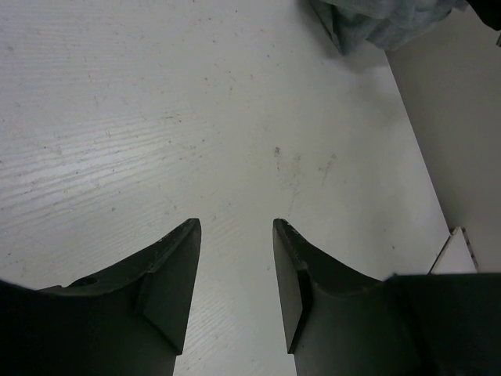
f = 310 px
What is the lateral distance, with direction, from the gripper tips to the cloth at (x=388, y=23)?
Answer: 19.7 centimetres right or so.
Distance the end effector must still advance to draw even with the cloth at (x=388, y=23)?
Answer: About 34.7 centimetres, forward only.
